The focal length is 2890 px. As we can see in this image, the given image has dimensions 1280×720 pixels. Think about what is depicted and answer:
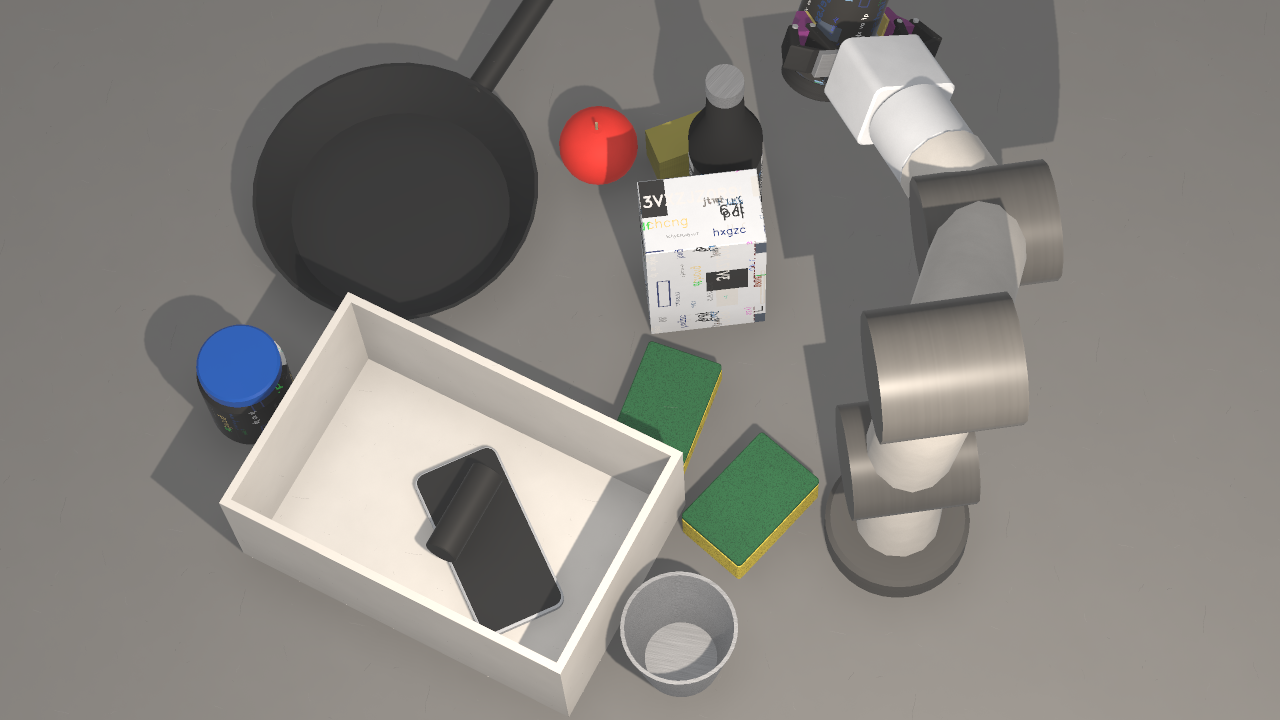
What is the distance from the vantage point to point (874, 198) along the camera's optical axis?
245.0 centimetres

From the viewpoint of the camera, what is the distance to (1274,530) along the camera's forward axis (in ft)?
7.629

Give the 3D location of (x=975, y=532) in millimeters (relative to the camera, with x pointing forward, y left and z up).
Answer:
(2333, -271, -139)

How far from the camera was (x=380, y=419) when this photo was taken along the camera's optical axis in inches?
93.85

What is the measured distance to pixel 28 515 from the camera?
2364 mm

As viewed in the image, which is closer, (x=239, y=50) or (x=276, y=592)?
(x=276, y=592)

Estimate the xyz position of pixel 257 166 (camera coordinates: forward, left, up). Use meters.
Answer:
(2.430, 0.321, 0.163)

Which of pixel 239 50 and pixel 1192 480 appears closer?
pixel 1192 480

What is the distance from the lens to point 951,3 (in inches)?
99.19

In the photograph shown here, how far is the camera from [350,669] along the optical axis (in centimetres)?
230.5

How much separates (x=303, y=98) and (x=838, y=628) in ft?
2.097

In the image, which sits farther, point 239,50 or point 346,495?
point 239,50

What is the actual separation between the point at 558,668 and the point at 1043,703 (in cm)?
39.4

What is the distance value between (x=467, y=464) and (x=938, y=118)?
508mm

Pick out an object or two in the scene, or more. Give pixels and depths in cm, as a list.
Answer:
- sponge (750, 505): 230.6 cm
- cup (679, 632): 230.4 cm

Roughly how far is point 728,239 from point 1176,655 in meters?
0.484

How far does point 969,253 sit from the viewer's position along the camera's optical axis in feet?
6.443

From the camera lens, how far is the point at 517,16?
2464 millimetres
